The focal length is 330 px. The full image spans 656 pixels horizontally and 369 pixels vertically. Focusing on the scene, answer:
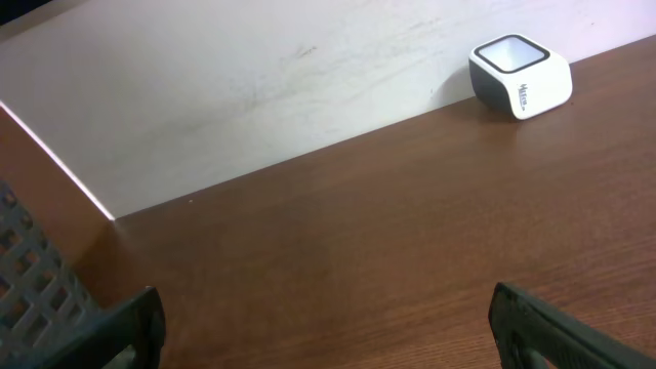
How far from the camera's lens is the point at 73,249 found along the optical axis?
61.9 centimetres

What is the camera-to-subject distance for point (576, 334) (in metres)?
0.066

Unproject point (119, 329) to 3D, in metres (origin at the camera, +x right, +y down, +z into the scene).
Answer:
(-0.048, 0.033, 0.075)

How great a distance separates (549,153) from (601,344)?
15.31 inches

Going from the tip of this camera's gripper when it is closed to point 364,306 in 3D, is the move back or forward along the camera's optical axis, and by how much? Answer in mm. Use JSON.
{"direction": "forward", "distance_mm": 205}

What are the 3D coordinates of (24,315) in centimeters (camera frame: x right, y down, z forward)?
(-25.0, 10.7, 27.0)

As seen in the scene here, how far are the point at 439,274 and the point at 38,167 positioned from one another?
73.6cm

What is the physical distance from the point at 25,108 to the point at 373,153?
64.9 centimetres

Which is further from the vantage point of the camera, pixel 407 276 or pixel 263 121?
pixel 263 121

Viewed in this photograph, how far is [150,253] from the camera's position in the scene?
20.87 inches

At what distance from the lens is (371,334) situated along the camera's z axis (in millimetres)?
274

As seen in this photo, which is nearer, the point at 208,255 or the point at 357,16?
the point at 208,255

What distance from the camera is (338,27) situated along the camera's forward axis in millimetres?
538

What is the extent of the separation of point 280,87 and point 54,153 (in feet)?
1.571

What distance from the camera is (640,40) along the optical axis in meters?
0.539

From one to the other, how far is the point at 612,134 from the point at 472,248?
22.8 centimetres

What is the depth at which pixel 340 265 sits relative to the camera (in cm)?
35.5

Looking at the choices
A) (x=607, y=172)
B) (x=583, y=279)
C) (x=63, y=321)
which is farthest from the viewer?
(x=607, y=172)

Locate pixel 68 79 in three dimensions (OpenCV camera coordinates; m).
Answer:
(-0.465, -0.188, 0.586)

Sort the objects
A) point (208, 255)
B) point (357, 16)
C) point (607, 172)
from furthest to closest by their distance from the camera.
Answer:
point (357, 16)
point (208, 255)
point (607, 172)

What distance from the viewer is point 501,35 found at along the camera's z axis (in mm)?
541

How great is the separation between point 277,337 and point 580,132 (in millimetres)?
416

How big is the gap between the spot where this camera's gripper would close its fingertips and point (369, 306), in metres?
0.220

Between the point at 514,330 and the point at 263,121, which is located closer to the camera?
the point at 514,330

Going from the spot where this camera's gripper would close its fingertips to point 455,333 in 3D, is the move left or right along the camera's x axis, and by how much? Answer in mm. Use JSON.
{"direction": "right", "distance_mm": 96}

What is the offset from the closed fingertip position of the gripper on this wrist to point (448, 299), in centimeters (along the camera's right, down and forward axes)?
(10.0, 6.2, 18.1)

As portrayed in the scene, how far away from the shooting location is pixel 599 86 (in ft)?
1.533
